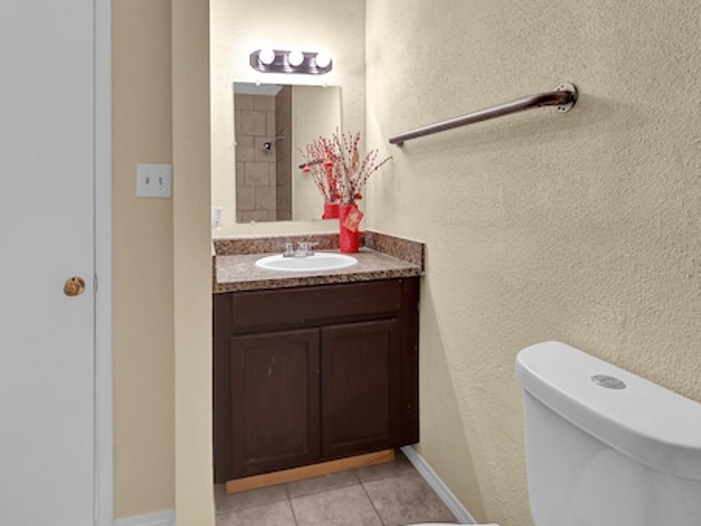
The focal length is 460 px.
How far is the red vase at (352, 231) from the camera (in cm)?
229.1
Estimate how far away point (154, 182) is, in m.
1.580
